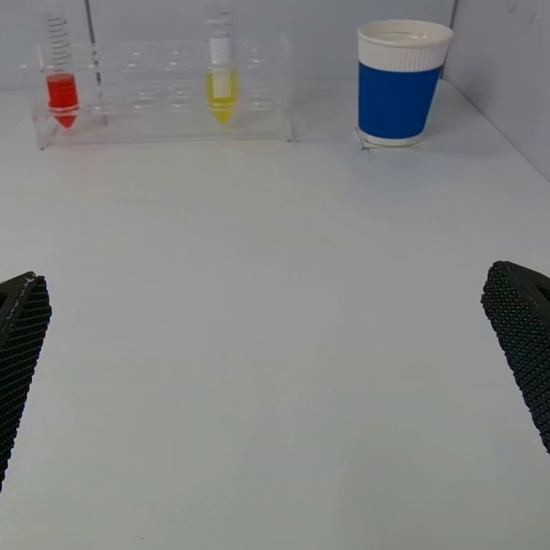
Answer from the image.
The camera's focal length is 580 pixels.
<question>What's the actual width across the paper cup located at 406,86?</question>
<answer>6.2 cm</answer>
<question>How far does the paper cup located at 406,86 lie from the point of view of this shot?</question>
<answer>47.8 cm</answer>
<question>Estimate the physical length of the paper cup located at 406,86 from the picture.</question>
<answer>11.0 cm</answer>
